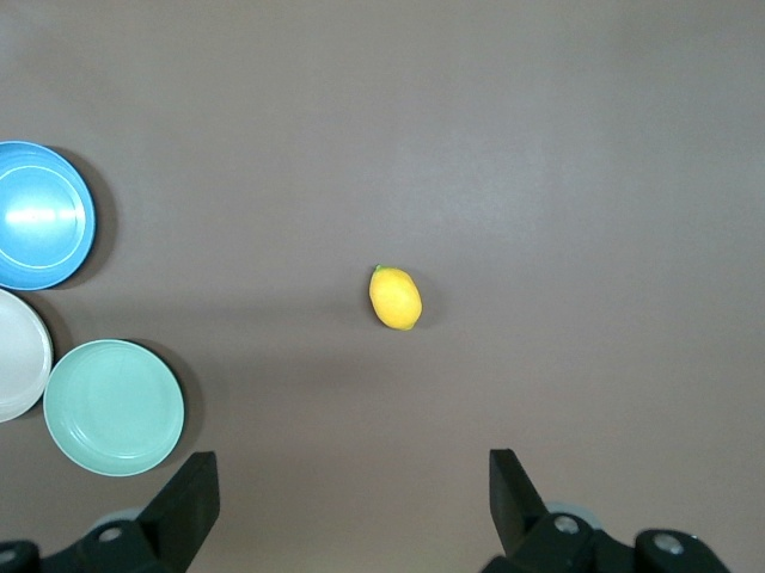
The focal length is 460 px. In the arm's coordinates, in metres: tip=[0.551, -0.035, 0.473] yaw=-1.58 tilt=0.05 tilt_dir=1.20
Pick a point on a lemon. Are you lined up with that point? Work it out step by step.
Lemon: at (397, 303)
Where the gripper would land: (390, 303)
Gap right in the picture ≈ 0.009 m
Gap up in the picture ≈ 0.000 m
Picture right, in the arm's axes = (cos(yaw), sin(yaw)) = (cos(-1.58), sin(-1.58)) = (-0.009, -1.000)
Picture up, in the arm's axes = (-sin(yaw), cos(yaw)) = (1.000, -0.009)
Move = gap right × picture right + gap up × picture up = 0.009 × (-0.009, -1.000) + 0.000 × (1.000, -0.009) = (0.000, -0.009) m
Target = tip + move = (0.551, -0.035) + (0.000, -0.009) = (0.551, -0.044) m
Length of the move = √(0.000² + (-0.009)²) = 0.009 m
Lined up (within 0.02 m)? 0.009 < 0.02, so yes
